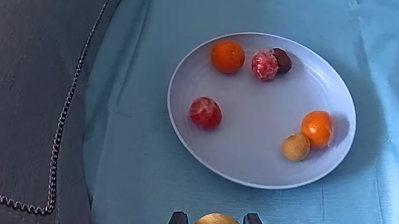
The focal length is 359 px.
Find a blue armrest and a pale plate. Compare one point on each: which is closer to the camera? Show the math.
Blue armrest: at (26, 16), depth ≈ 26.0 cm
Pale plate: at (179, 82), depth ≈ 37.2 cm
Depths: 26.0 < 37.2
Closer to the camera: blue armrest
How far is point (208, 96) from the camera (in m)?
0.38
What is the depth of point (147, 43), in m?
0.41
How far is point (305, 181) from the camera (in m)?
0.32
